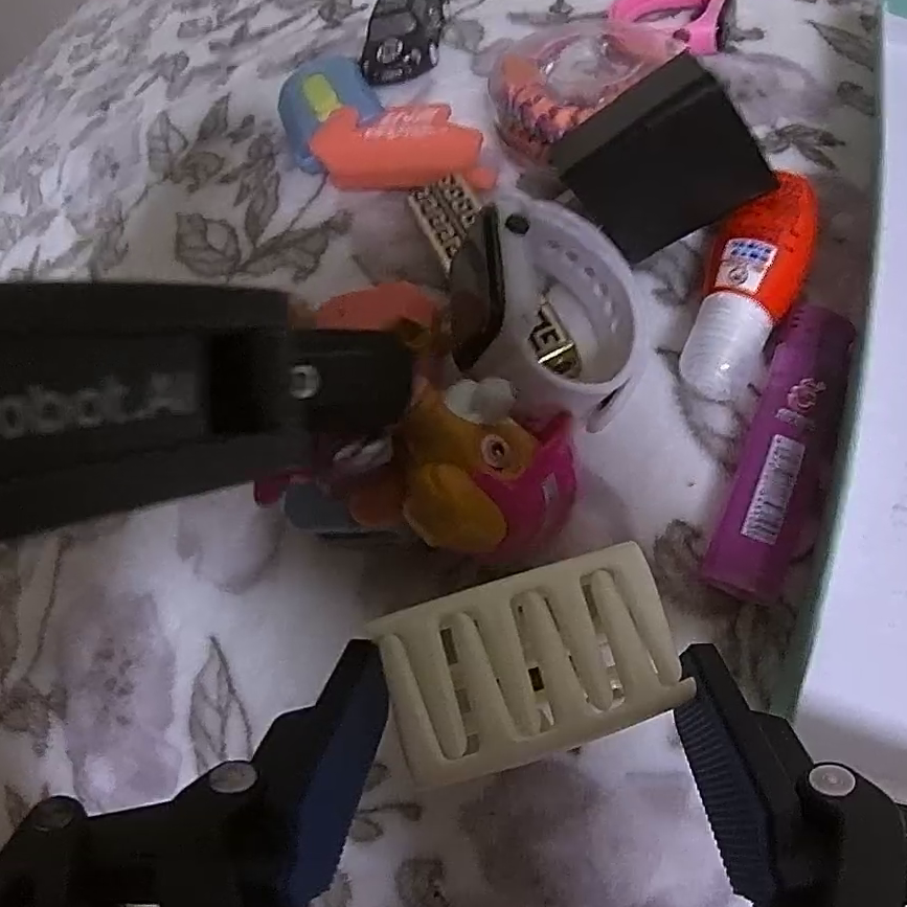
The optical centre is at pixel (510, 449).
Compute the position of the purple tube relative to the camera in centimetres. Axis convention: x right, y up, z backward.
[6.0, 0.9, -14.7]

